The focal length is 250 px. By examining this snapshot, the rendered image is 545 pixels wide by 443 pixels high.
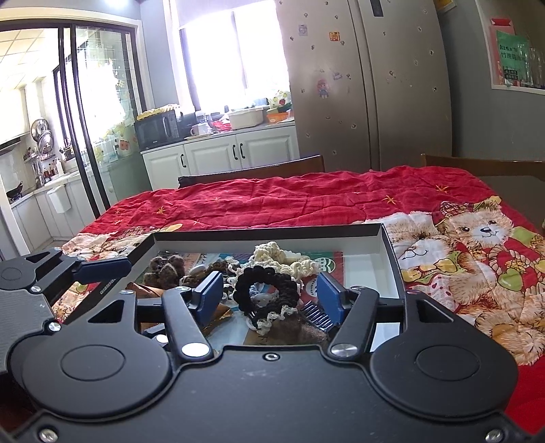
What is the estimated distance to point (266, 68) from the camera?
1892 mm

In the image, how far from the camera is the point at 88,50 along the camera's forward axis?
4.592ft

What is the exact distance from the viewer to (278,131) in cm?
166.8

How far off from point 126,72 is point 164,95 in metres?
0.47

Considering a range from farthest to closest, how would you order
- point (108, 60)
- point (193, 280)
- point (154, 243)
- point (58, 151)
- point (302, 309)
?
point (58, 151)
point (108, 60)
point (154, 243)
point (193, 280)
point (302, 309)

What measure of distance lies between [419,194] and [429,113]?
1053 mm

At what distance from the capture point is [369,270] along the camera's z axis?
25.5 cm

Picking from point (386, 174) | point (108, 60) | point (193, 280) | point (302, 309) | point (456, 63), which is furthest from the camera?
point (108, 60)

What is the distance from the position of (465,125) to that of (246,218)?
1.34m

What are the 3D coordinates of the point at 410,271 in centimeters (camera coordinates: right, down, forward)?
(15.1, 6.1, 24.0)

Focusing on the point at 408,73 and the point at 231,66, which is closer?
the point at 408,73

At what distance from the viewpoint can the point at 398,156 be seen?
1229 millimetres

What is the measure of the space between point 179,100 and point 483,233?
2.35m

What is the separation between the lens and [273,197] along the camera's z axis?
1.548 feet

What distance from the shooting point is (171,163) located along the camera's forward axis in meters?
1.93

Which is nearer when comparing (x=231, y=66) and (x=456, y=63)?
(x=456, y=63)

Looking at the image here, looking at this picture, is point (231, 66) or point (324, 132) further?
point (231, 66)

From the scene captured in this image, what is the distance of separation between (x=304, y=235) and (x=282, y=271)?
0.08 meters

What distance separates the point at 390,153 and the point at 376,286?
1.21 meters

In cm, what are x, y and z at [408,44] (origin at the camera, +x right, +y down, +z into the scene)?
(72.2, -88.7, 95.5)

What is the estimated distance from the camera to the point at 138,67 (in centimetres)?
189.4

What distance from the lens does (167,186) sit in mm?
2039

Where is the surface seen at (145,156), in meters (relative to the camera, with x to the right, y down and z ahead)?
(-1.075, -0.501, 1.956)
